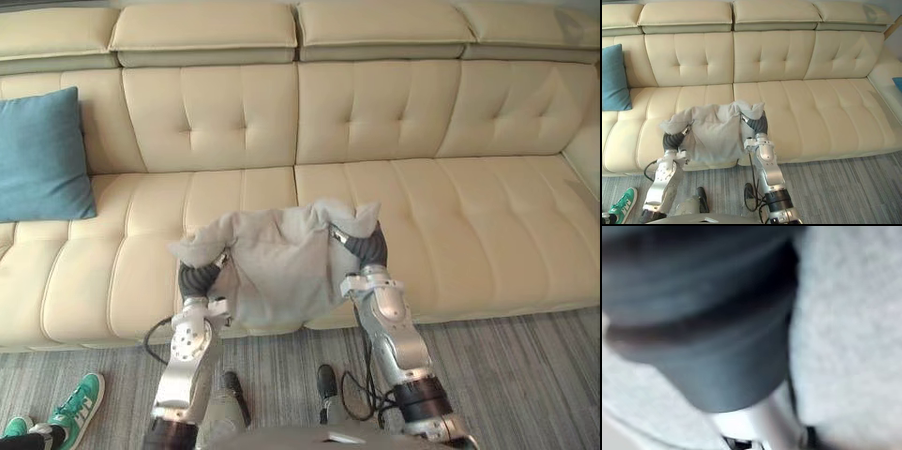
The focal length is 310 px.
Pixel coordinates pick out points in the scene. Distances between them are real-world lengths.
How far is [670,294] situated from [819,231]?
0.102 ft

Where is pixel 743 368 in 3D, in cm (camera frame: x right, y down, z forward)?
(-0.2, 0.7, 7.1)

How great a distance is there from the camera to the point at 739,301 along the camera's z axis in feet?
0.21

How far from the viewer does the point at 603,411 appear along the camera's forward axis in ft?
0.32

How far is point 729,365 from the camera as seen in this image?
0.07 metres

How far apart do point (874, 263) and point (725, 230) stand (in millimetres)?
28

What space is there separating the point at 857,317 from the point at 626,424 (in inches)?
2.98

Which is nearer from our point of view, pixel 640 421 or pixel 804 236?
pixel 804 236

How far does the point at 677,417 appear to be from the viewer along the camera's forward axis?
95 millimetres

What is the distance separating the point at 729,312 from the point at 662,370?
20 mm

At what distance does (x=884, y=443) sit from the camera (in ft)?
0.23

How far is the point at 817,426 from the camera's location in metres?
0.08

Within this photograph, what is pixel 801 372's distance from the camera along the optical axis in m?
0.08

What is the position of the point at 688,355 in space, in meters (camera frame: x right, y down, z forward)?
(-0.013, 0.004, 0.064)

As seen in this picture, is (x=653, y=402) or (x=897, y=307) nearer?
(x=897, y=307)

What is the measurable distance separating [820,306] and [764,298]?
1.2cm

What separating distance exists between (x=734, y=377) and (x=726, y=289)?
0.02m

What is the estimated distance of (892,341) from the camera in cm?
6.2

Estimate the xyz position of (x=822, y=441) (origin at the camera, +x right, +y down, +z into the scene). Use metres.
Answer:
(0.020, 0.029, 0.084)

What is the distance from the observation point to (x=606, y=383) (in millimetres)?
93

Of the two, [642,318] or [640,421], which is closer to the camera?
[642,318]
